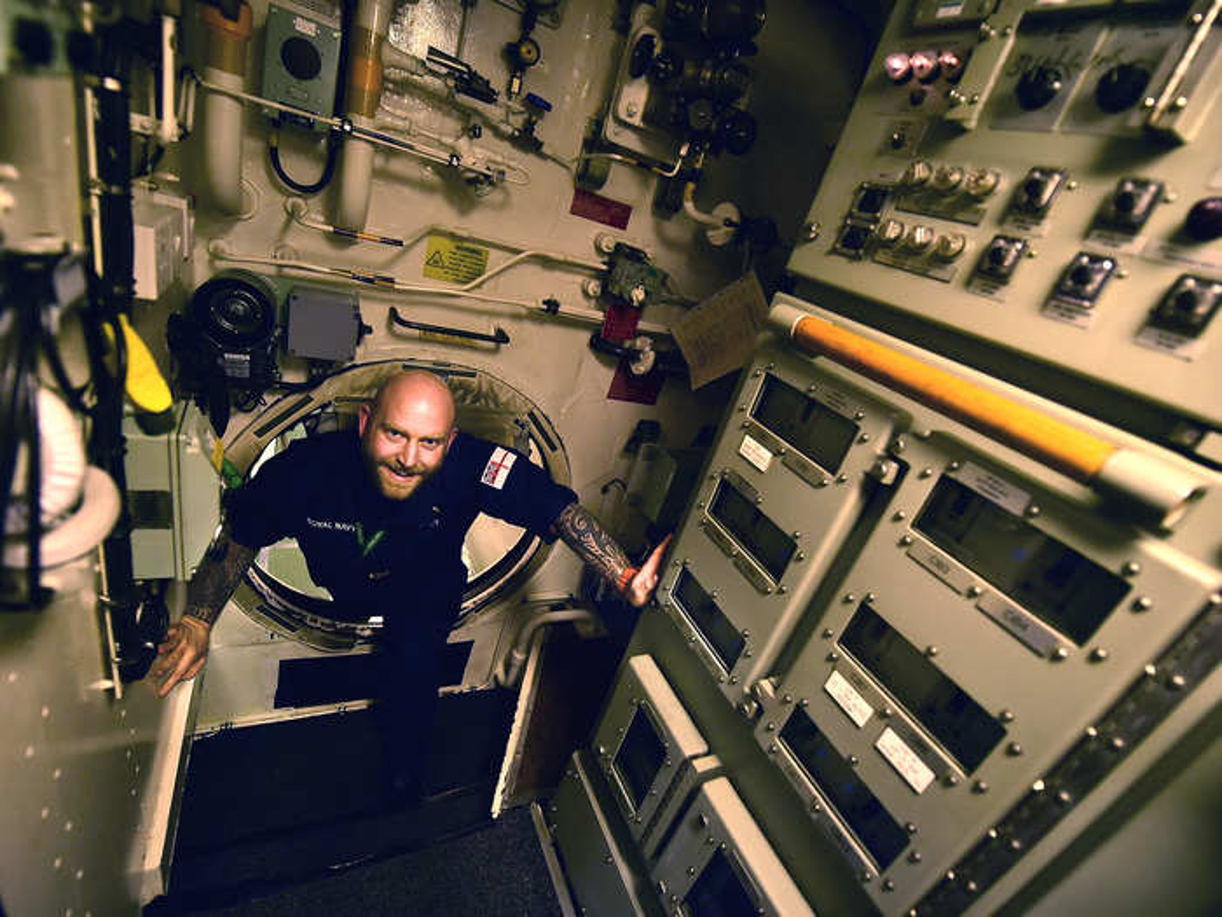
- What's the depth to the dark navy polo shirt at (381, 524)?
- 1.34 meters
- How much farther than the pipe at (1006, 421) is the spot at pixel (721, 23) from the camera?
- 0.44 meters
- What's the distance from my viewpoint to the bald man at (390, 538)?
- 1.38 meters
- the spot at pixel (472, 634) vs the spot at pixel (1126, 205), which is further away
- the spot at pixel (472, 634)
